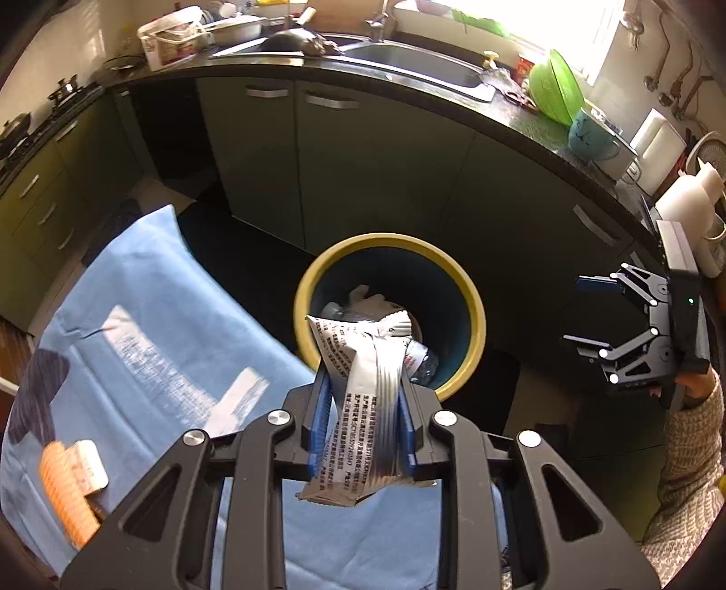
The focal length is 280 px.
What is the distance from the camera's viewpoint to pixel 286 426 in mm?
72

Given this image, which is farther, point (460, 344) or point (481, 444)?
point (460, 344)

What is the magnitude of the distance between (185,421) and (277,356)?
112mm

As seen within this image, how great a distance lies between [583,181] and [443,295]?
1.149ft

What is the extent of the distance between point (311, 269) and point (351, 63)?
48.7 cm

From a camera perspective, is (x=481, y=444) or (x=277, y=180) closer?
(x=481, y=444)

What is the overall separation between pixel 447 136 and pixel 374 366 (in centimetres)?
51.5

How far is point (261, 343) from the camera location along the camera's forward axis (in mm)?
245

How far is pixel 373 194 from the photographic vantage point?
67.5 centimetres

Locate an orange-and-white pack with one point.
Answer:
(68, 480)

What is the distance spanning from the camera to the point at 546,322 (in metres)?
0.708

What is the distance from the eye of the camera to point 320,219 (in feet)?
2.836

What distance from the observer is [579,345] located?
0.192 metres

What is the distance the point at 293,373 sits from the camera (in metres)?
0.236

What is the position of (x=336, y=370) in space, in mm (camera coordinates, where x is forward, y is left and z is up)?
(103, 9, -27)

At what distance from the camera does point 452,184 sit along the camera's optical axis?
539 mm

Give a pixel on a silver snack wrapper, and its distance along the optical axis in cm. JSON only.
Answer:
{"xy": [363, 408], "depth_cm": 8.8}

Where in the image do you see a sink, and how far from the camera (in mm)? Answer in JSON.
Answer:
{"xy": [417, 63], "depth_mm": 642}

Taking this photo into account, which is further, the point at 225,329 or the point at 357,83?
the point at 357,83

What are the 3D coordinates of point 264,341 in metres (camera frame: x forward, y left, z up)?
(0.247, 0.089, -0.041)

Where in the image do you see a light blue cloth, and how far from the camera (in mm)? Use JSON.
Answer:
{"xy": [149, 326], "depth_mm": 234}
